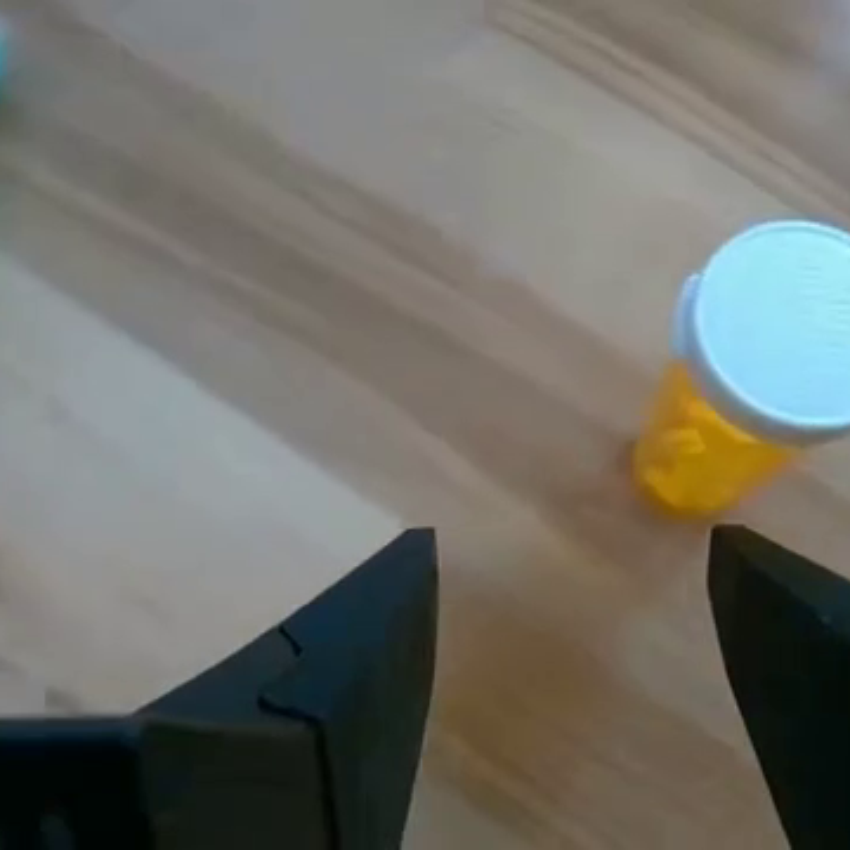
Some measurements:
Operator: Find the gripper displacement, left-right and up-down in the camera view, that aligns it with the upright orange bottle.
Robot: Roughly 16 millimeters to the right and 32 millimeters up.
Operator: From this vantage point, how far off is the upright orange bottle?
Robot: About 82 millimeters.
